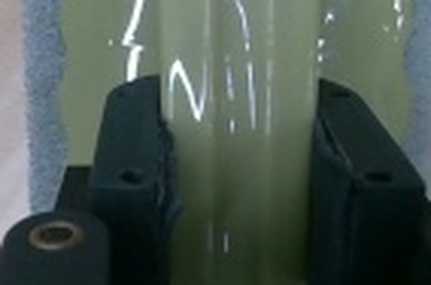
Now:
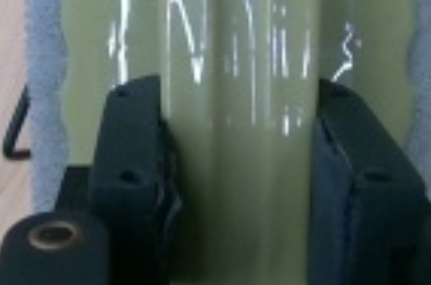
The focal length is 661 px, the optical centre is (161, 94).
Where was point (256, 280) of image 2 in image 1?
moved
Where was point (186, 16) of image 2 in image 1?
moved
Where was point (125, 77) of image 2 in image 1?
moved
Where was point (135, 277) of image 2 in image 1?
on the gripper
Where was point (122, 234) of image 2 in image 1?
on the gripper
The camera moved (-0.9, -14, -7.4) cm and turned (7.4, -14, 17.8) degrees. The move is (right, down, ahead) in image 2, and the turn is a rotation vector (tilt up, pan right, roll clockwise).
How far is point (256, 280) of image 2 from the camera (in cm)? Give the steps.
Same point in image 1: it moved, so can't triangulate
Depth ~ 9.1 cm
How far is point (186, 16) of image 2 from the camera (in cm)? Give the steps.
Same point in image 1: it moved, so can't triangulate
Depth ~ 9.1 cm
